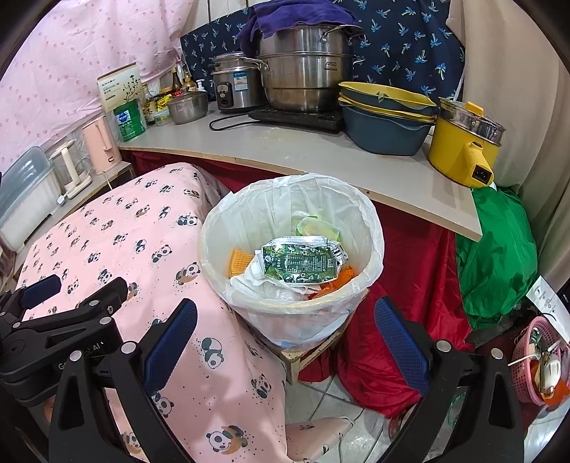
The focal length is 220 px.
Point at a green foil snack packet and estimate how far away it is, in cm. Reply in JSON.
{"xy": [303, 263], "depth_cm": 33.0}
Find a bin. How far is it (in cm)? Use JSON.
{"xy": [292, 249], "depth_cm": 33.5}
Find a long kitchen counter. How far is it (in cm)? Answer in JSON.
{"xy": [320, 152], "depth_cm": 43.6}
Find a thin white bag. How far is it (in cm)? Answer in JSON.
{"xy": [249, 213], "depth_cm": 39.4}
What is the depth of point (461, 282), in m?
0.43
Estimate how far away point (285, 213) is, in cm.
41.2
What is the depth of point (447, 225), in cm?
28.2
